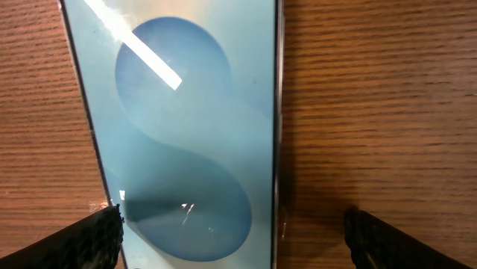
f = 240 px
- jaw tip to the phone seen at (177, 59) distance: 64 millimeters
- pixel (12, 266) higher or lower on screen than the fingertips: lower
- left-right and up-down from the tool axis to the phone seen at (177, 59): left: 19 millimeters and up: 59 millimeters
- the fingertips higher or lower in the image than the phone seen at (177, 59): lower
